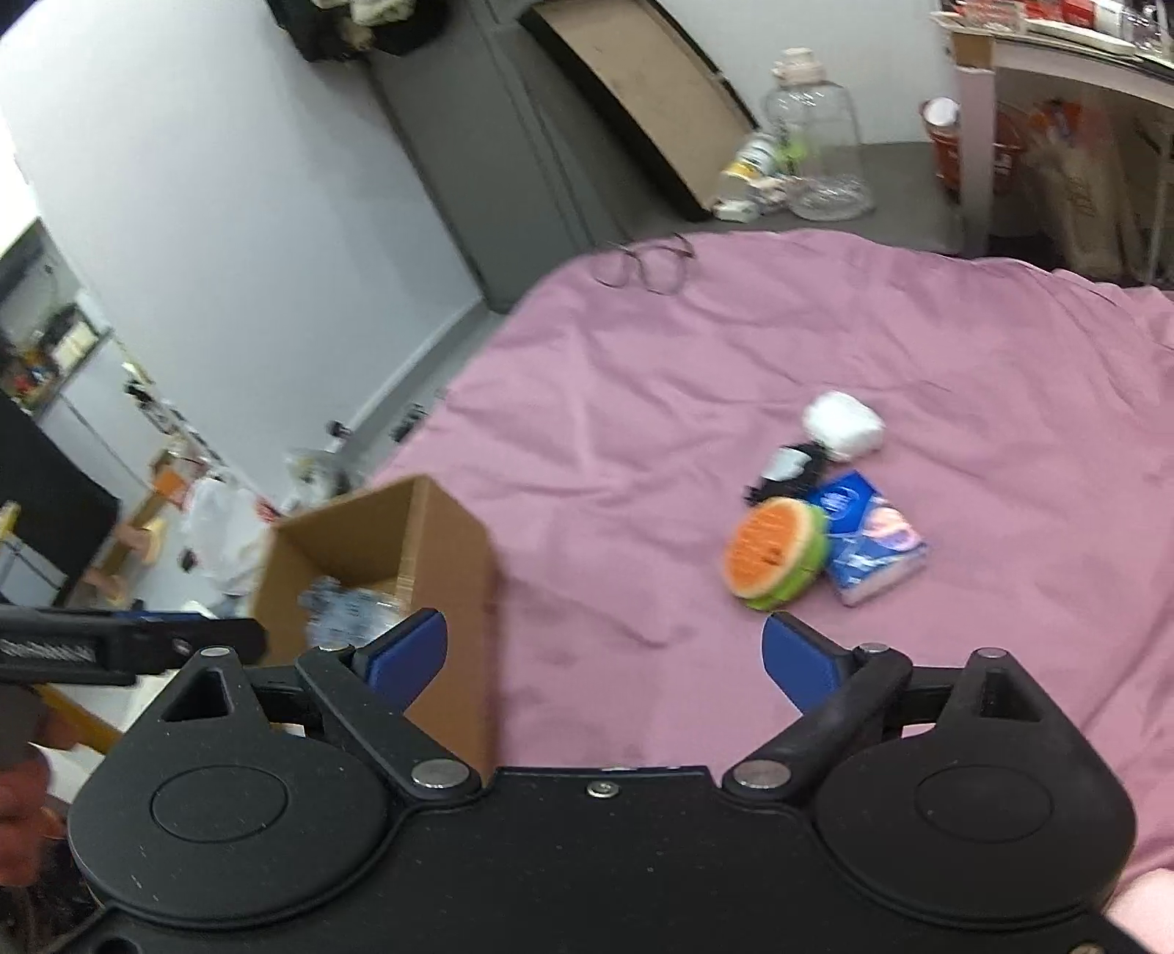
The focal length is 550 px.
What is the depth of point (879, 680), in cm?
7.7
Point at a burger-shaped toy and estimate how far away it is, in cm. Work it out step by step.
Pixel: (773, 553)
Edge pixels: (741, 601), (811, 505)
Size in pixels = √((811 − 741)² + (601 − 505)²) = 119 px
Actual size ≈ 6.3 cm
Depth = focal length × actual size / size in pixels = 550 × 6.3 / 119 = 29.1 cm
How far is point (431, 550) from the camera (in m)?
0.31
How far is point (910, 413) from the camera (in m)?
0.33
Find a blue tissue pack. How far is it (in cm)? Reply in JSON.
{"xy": [869, 547], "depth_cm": 26.2}
